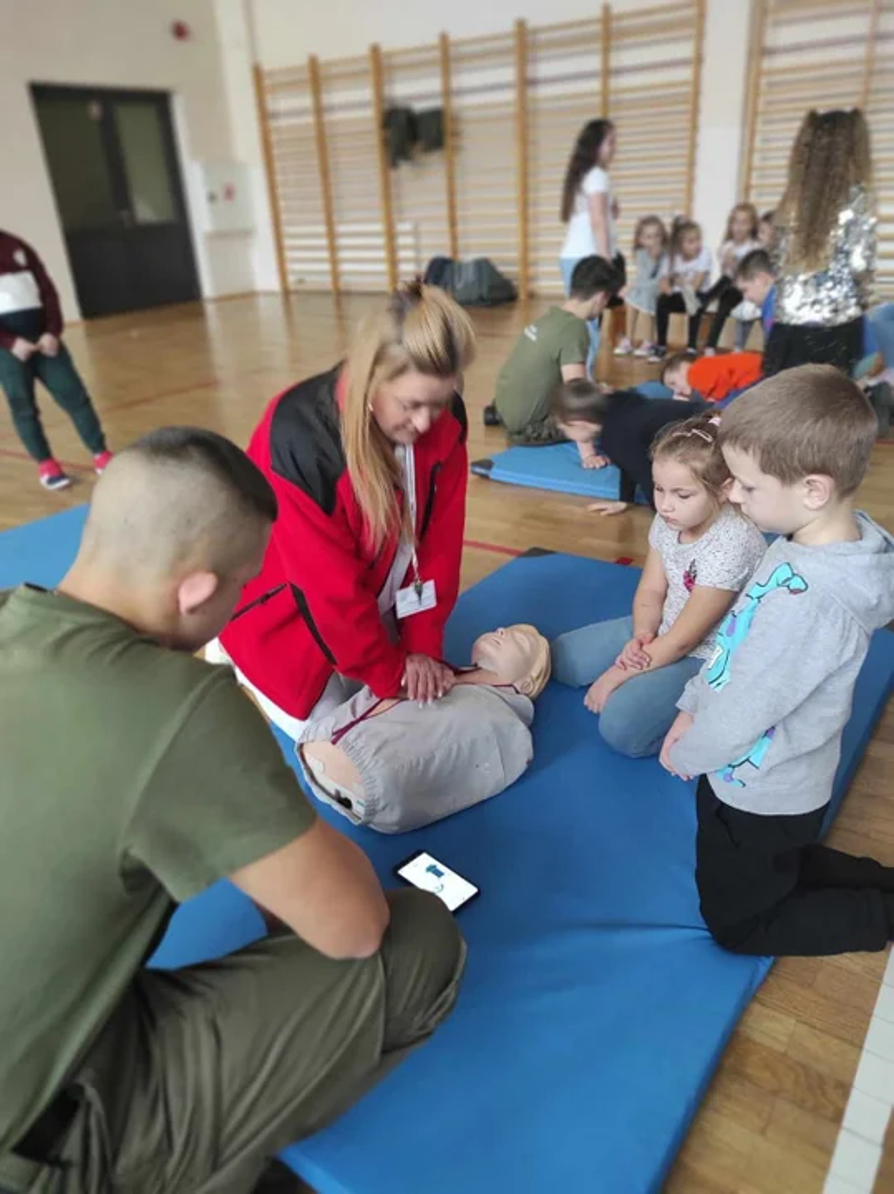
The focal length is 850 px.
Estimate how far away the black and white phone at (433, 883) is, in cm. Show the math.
Edge pixels: (406, 861), (468, 903)
Real size across the line of sight ≈ 13.9 cm
Size in pixels = √((468 − 406)² + (903 − 861)²) = 75 px
Distance = focal length × real size ÷ size in pixels = 850 × 13.9 ÷ 75 = 157.5 cm
